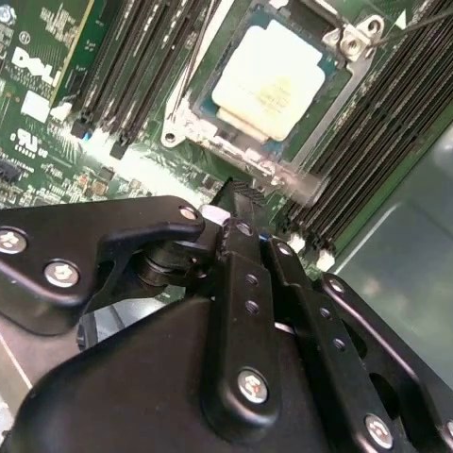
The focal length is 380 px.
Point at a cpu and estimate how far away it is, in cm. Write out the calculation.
Location: (271, 79)
Endpoints: (240, 129), (298, 36)
Span in the image = √((298 - 240)² + (129 - 36)²) = 110 px
True span ≈ 4.9 cm
Distance from the camera = focal length · true span / span in the image = 380 · 4.9 / 110 = 16.9 cm
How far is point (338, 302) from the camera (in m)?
0.116
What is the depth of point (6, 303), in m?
0.067
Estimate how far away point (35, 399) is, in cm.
5.4
